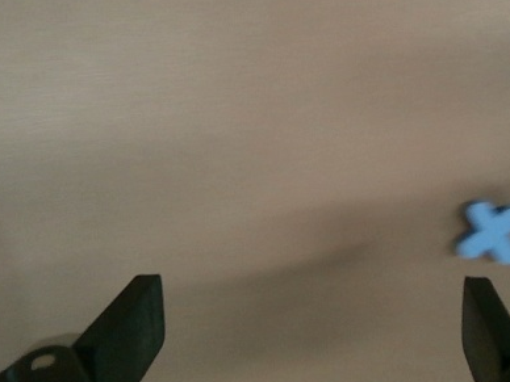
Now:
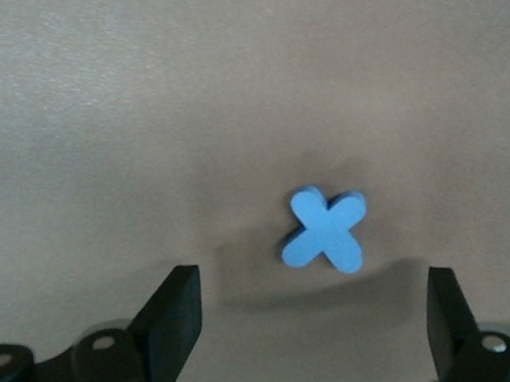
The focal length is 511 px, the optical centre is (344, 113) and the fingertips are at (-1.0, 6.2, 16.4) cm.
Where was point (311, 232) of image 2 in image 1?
[482, 233]
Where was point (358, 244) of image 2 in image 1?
out of view
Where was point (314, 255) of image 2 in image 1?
[482, 250]
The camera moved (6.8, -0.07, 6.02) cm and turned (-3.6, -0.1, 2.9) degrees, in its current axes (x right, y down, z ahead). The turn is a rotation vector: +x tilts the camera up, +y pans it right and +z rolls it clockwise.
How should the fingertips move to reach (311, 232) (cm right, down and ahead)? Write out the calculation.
In image 1: (482, 233)
Lens distortion: small
Corrected for the turn = (482, 233) rotated by (3.6, 0.1, -2.9) degrees = (486, 193)
Parallax in x = 486 - 311 = 175 px
Pixels from centre = 486 - 344 = 142 px
Depth = (focal length · move right - pixels from centre · move ahead) / parallax = (511 · 6.8 - 142 · 6.02) / 175 = (3474.8 - 854.84) / 175 = 2619.96 / 175 = 15.0 cm
Right of the camera = (x - centre x) · depth / focal length = (311 - 344) · 15.0 / 511 = -1.0 cm
Down from the camera = (y - centre y) · depth / focal length = (232 - 113) · 15.0 / 511 = 3.5 cm
From the fingertips = (right, down, depth) - fingertips = (-1.0, 3.5, 15.0) - (-1.0, 6.2, 16.4) = (0.0, -2.7, -1.4) cm
If I closed now, would that point be between the fingertips? no
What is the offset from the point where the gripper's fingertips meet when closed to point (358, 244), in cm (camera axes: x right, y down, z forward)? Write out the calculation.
In image 1: out of view, so can't triangulate
Depth ≈ 15.3 cm
Right of the camera = (x - centre x) · depth / focal length = (358 - 344) · 15.3 / 511 = 0.4 cm
Down from the camera = (y - centre y) · depth / focal length = (244 - 113) · 15.3 / 511 = 3.9 cm
From the fingertips = (right, down, depth) - fingertips = (0.4, 3.9, 15.3) - (-1.0, 6.2, 16.4) = (1.4, -2.3, -1.1) cm
If I closed now, would that point be between the fingertips? no
